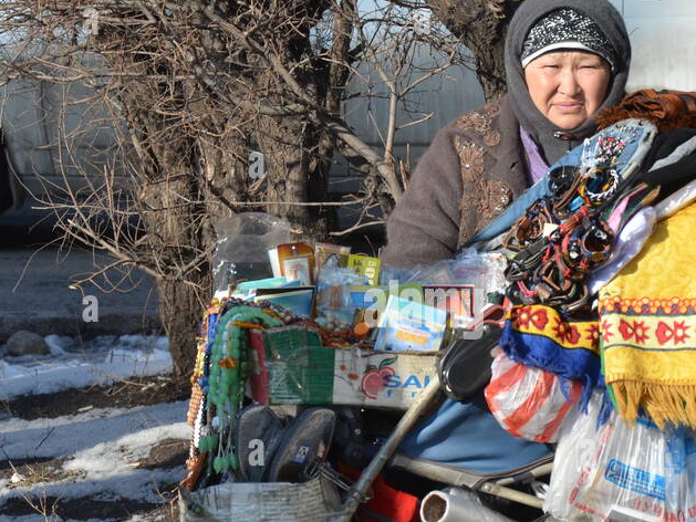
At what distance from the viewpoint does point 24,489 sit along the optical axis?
38.3ft

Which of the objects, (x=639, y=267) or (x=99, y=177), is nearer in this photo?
(x=639, y=267)

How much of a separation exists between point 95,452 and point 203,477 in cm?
442

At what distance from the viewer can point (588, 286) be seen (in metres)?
7.45

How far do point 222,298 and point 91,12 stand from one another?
2440mm

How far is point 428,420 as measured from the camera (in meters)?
7.85

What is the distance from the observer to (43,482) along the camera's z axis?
1181 centimetres

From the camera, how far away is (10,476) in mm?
11973

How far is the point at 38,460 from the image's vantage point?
12286 millimetres

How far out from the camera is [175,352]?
13.1m

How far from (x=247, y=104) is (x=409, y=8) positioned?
2.10 feet

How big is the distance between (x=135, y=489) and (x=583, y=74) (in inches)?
151

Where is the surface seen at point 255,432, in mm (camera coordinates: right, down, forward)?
(-219, 406, 7912)

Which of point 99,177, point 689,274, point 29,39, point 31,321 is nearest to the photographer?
point 689,274

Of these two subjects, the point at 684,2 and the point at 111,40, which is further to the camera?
the point at 684,2

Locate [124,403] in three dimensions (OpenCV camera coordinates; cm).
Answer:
(-90, 57, 1347)

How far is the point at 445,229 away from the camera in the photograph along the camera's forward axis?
8456mm

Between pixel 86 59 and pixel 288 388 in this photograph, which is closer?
pixel 288 388

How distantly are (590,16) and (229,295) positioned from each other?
3.64 feet

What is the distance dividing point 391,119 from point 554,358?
9.80 ft

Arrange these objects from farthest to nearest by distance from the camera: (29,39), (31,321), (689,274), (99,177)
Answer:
(31,321) > (99,177) > (29,39) > (689,274)

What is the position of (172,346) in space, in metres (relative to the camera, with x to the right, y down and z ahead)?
(-0.69, 0.33, 13.11)

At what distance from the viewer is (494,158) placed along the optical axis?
857 centimetres
